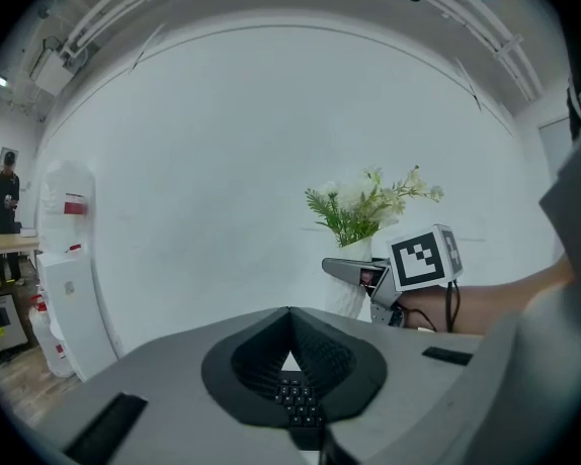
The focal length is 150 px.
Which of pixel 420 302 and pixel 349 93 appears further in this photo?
pixel 349 93

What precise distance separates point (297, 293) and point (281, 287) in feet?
0.182

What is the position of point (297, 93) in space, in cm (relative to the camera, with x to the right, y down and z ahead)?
(2.4, -56.4, 48.7)

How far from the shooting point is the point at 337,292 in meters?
0.241

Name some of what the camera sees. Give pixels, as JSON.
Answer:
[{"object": "flowers", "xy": [369, 204]}]

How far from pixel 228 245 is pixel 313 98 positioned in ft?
2.144

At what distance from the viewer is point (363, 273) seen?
0.201 meters

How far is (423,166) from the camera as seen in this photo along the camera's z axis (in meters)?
0.490

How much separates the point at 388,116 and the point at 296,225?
62.0cm

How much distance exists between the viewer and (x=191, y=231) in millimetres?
497

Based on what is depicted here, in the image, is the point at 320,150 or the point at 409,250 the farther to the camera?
the point at 320,150

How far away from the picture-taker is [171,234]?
1.633 feet

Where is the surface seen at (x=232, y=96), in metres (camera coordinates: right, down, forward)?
(-0.247, -0.569, 0.488)

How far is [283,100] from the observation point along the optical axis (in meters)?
0.488

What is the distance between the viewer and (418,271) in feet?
0.436

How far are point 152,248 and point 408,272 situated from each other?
2.554 ft

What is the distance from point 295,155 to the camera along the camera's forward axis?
0.491 metres
